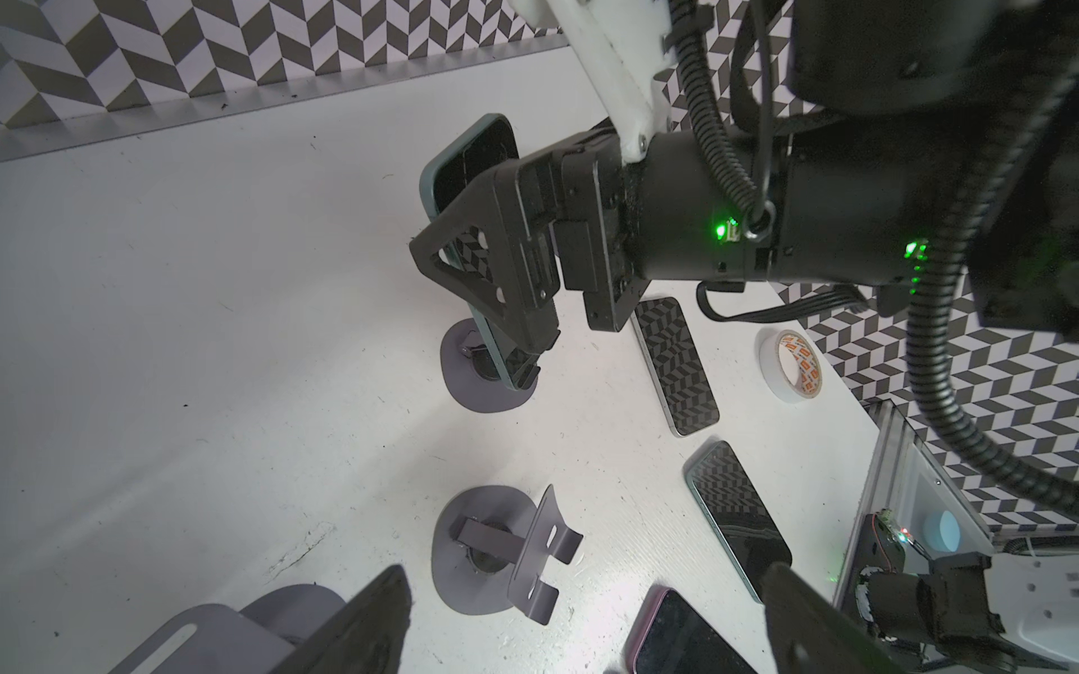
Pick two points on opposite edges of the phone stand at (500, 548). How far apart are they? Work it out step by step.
Actual span ≈ 10.1 cm
Opposite edges: (433, 539), (572, 558)
Span in the image = √((572 − 433)² + (558 − 539)²) = 140 px
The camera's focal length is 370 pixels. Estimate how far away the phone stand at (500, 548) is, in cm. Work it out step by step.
Depth = focal length × actual span ÷ span in the image = 370 × 10.1 ÷ 140 = 26.7 cm
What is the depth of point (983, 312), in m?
0.114
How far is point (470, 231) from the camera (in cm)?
17.2
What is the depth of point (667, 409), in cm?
39.7
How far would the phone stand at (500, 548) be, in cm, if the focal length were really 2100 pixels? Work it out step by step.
Depth = focal length × actual span ÷ span in the image = 2100 × 10.1 ÷ 140 = 151.5 cm
